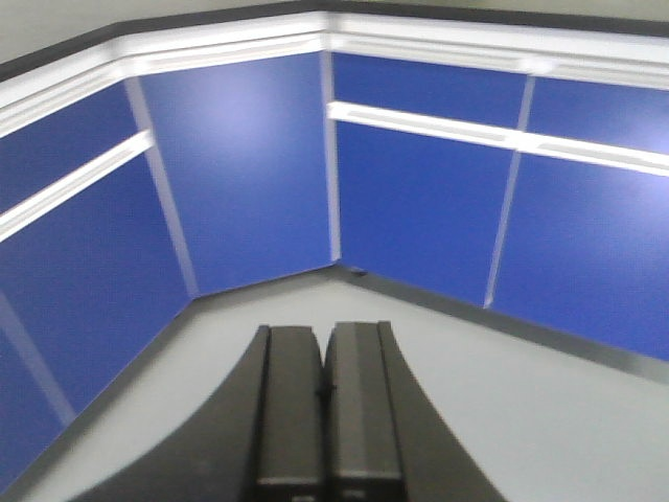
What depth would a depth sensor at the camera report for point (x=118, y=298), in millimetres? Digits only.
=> 1045
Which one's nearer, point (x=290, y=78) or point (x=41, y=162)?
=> point (x=41, y=162)
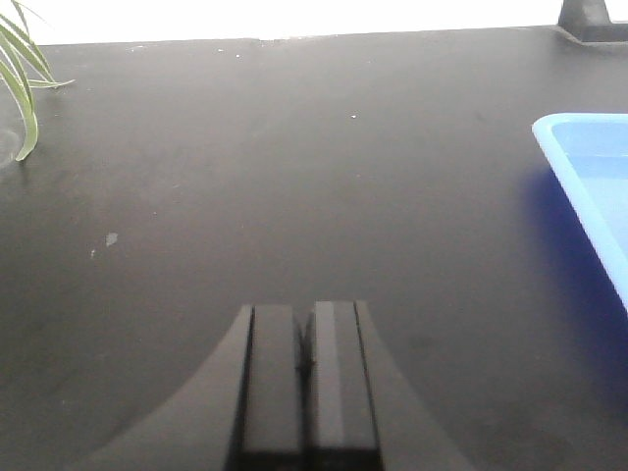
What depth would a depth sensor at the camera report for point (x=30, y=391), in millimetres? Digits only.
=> 255
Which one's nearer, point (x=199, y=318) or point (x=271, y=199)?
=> point (x=199, y=318)
